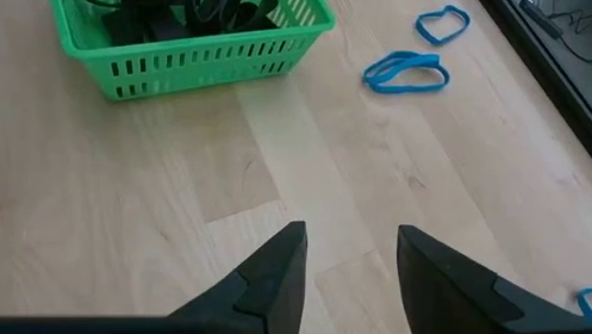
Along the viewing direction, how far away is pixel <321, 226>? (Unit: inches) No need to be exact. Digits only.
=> 9
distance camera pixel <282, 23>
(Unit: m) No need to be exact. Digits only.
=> 0.29
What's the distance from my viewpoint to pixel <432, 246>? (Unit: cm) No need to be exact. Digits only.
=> 9
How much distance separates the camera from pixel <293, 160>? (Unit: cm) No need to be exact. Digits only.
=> 26
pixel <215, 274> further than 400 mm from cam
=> no
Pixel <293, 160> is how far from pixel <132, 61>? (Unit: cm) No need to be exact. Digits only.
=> 11
